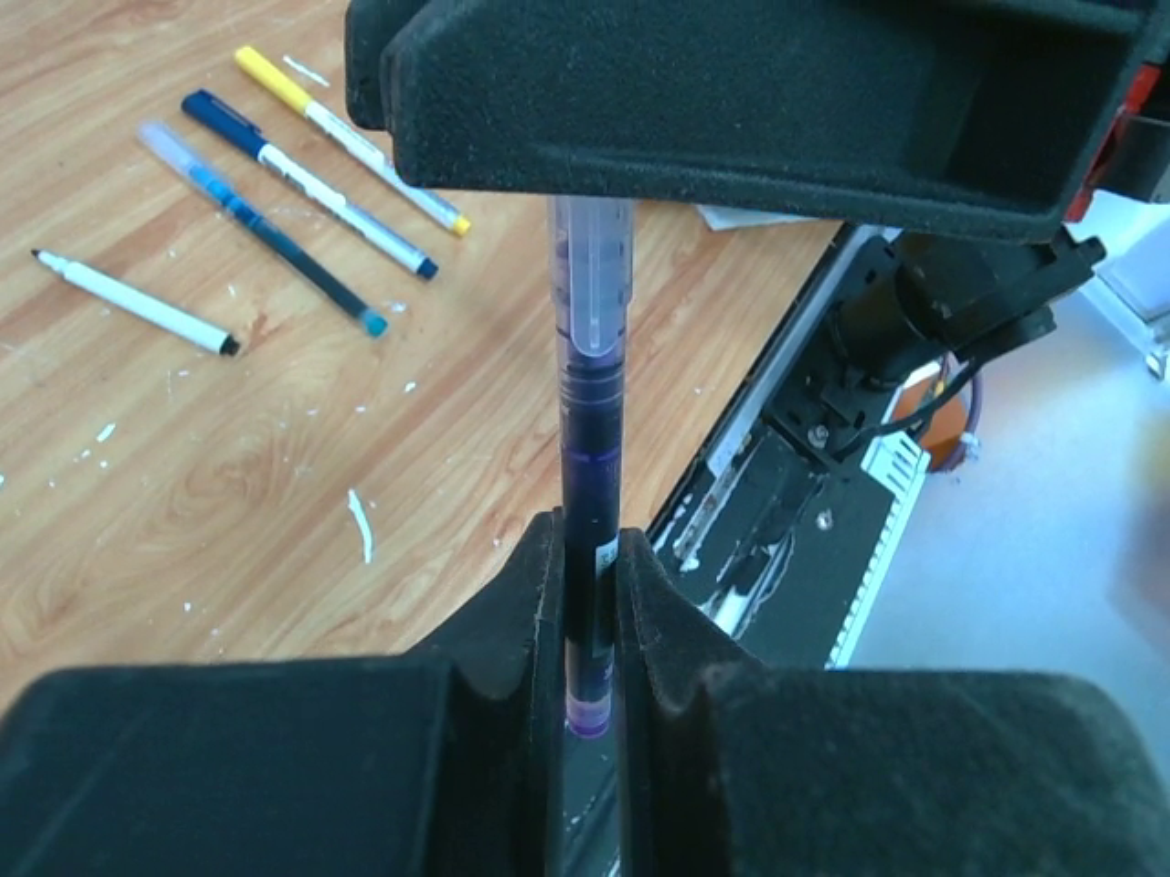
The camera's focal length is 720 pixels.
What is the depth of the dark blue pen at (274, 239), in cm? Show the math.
True span: about 14.7 cm
Edges: (143, 124), (380, 333)
Span in the image = sqrt((380 - 143)^2 + (333 - 124)^2) = 316 px
Depth = focal length * true span / span in the image = 720 * 14.7 / 316 = 33.5 cm
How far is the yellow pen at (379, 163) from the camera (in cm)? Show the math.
True span: about 14.2 cm
Edges: (237, 50), (465, 231)
Span in the image = sqrt((465 - 237)^2 + (231 - 50)^2) = 291 px
Depth = focal length * true span / span in the image = 720 * 14.2 / 291 = 35.1 cm
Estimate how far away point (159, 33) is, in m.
0.351
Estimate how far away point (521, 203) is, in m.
0.407
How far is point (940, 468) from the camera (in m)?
0.477
